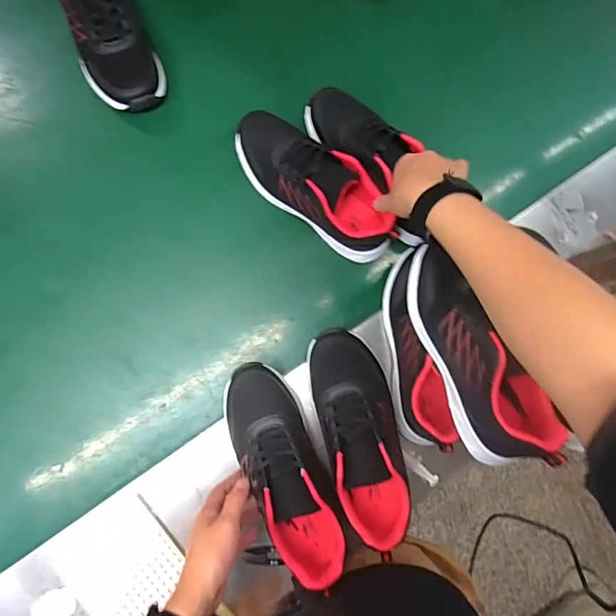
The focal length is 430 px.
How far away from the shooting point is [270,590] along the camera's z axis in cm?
57.9

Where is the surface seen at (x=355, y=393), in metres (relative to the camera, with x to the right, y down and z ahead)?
(0.057, 0.103, 0.517)

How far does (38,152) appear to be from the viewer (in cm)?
60.3

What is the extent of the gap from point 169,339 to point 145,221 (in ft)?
0.569

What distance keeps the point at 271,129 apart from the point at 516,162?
438 mm

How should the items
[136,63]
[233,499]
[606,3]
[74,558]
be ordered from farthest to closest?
[606,3] > [136,63] > [74,558] > [233,499]

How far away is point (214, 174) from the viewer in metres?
0.631

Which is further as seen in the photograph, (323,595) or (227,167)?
(227,167)

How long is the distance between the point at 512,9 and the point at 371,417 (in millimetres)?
692

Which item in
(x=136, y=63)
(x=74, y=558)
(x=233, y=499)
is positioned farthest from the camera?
(x=136, y=63)

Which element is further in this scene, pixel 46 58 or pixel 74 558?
pixel 46 58

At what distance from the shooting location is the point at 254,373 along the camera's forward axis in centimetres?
53.1

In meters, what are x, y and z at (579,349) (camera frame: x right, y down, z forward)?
(0.168, 0.026, 0.267)

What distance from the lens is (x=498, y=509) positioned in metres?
1.323

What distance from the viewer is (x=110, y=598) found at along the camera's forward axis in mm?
527

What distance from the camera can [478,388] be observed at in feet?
1.480

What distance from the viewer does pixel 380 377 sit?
0.544m

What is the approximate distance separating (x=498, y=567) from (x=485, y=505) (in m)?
0.182

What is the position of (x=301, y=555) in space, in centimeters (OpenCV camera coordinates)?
(-0.8, 30.0, 52.2)

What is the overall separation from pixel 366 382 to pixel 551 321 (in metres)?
0.272

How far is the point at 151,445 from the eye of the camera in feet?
1.918

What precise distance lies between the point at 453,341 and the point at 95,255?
0.496 metres

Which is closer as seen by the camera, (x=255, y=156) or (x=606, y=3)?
(x=255, y=156)
